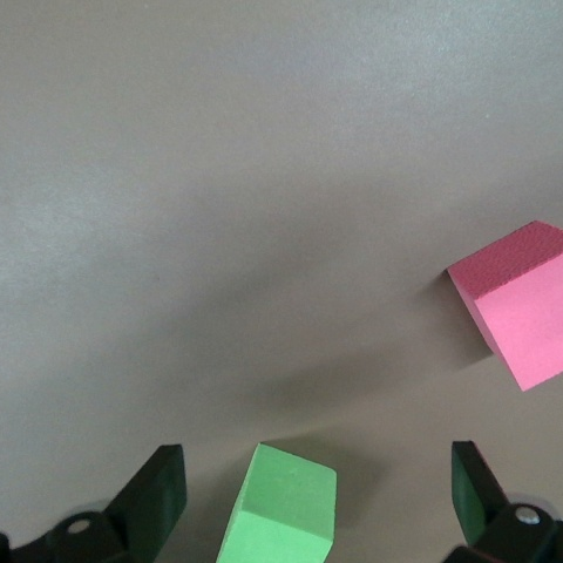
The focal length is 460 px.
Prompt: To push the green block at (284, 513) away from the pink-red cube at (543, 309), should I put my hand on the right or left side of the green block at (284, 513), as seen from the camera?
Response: Right.

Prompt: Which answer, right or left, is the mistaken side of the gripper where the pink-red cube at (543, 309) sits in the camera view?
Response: Left.

